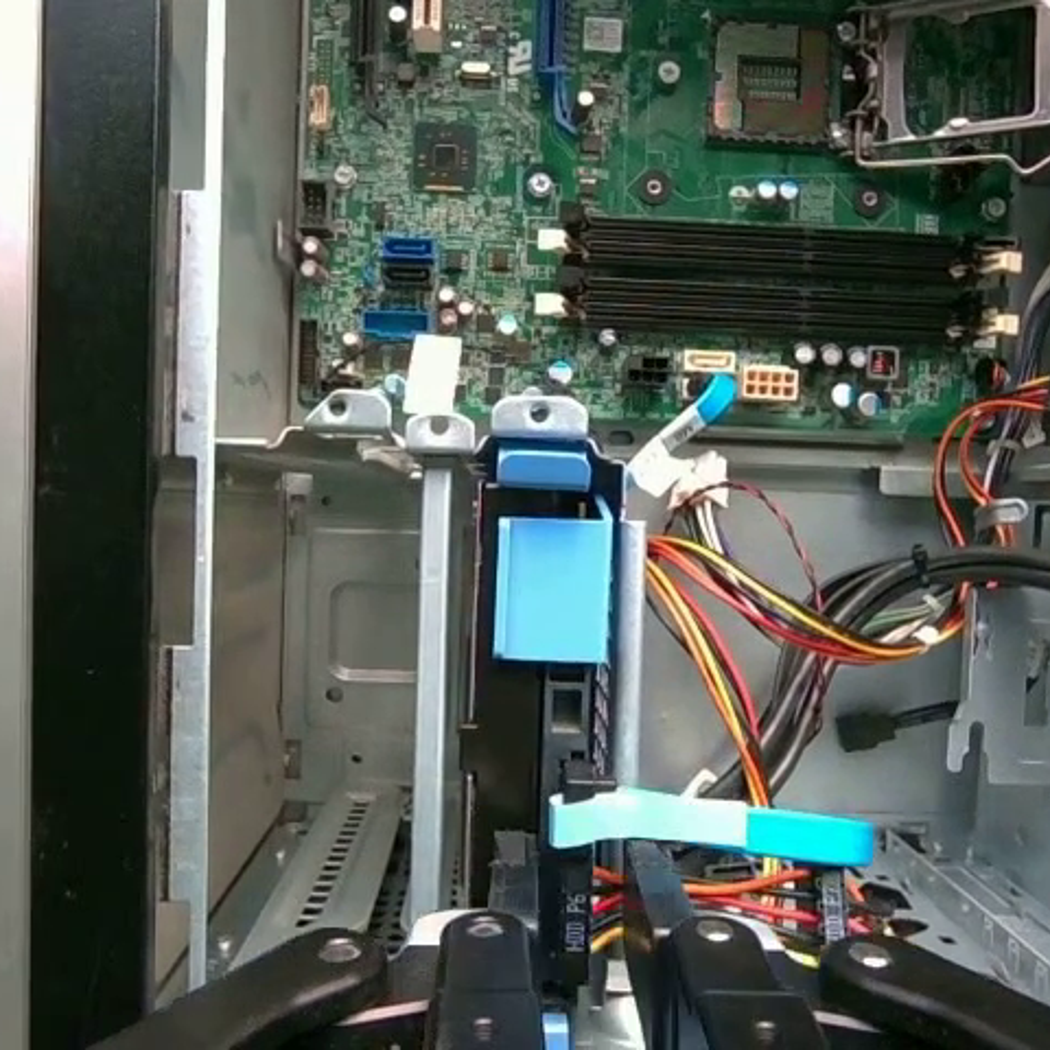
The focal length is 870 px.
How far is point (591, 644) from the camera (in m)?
0.157
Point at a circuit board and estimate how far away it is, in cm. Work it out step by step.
Pixel: (458, 143)
Endpoints: (302, 189), (1005, 227)
Span in the image = √((1005 − 302)² + (227 − 189)²) = 704 px
Physical span ≈ 24.0 cm
Distance from the camera = focal length × physical span / span in the image = 870 × 24.0 / 704 = 29.7 cm
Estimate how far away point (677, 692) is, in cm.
31.6
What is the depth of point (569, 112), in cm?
29.0
